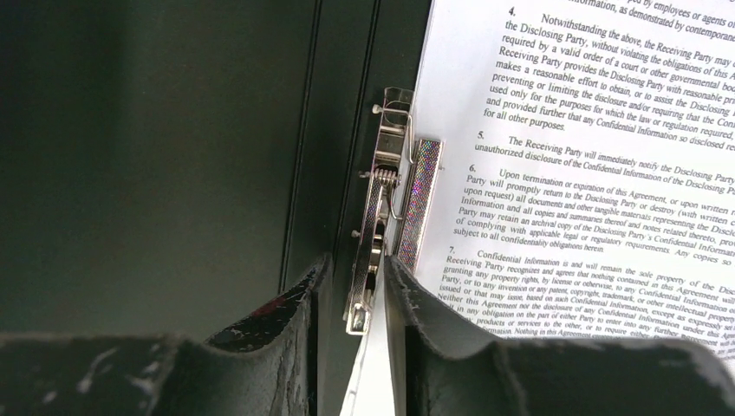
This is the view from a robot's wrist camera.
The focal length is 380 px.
As the crow flies, the metal spine clip seen at <382, 217> to the spot at pixel <201, 261> is 7.6 centimetres.
As the crow flies, the spot at pixel <269, 37> to the spot at pixel <413, 128> is 6.1 centimetres.
As the crow flies, the spot at pixel <527, 49> to the spot at pixel <410, 240> is 8.4 centimetres.
As the crow flies, the spot at pixel <70, 67> to the spot at pixel <83, 308> is 9.5 centimetres.
In this image, the depth of the metal spine clip seen at <382, 217> is roughly 15.2 centimetres.
Of the spot at pixel <201, 261> and the spot at pixel <269, 37>, the one with the larger depth is the spot at pixel <201, 261>.
Weighing the spot at pixel <70, 67> against the spot at pixel <83, 308> for camera distance, the nearer is the spot at pixel <70, 67>.
Along the camera's viewing axis, the spot at pixel <527, 49> is 13.6 centimetres out.
